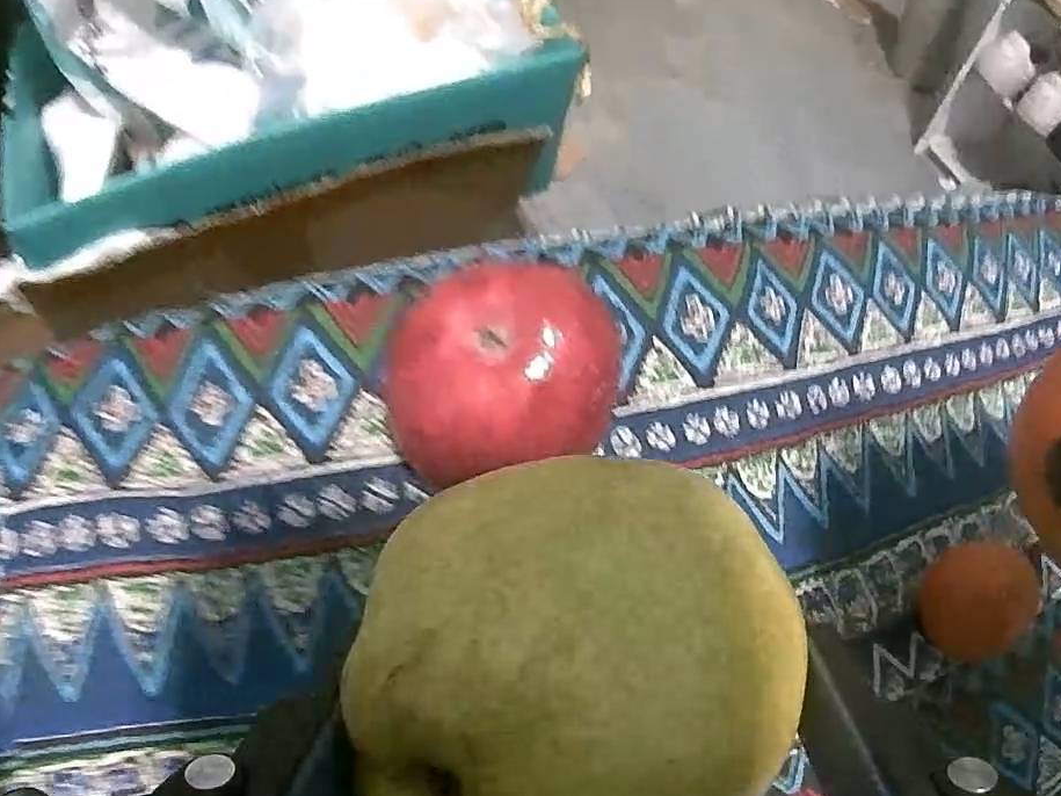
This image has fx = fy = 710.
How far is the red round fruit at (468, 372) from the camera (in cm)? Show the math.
True size: about 7.1 cm
Edge pixels: (382, 394), (620, 335)
Size in pixels = sqrt((620 - 382)^2 + (394 - 335)^2) = 245 px
Depth = focal length * true size / size in pixels = 710 * 7.1 / 245 = 20.6 cm
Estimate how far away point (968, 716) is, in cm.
23.5
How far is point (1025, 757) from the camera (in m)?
0.227
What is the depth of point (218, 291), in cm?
38.0
